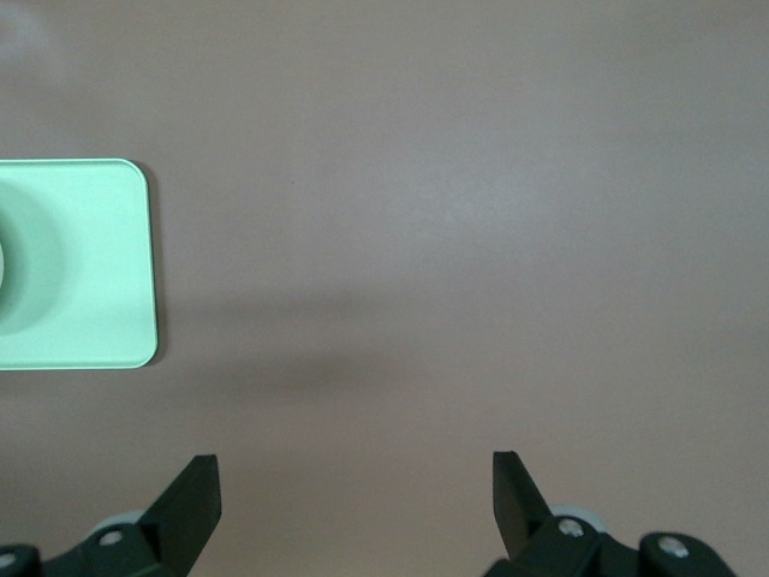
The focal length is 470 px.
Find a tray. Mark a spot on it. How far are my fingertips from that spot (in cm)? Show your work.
Where the fingertips would meet: at (356, 459), depth ≈ 16.4 cm
Tray: at (78, 287), depth ≈ 59.2 cm
Ahead = object depth - fingertip depth = 59.2 - 16.4 = 42.8 cm
Right of the fingertips ≈ -38.6 cm
Down from the fingertips ≈ -6.3 cm
Distance = √(ahead² + right² + down²) = √(42.8² + (-38.6)² + (-6.3)²) = 58.0 cm
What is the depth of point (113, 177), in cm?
57.9
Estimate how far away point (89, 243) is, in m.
0.587
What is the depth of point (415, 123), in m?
0.573
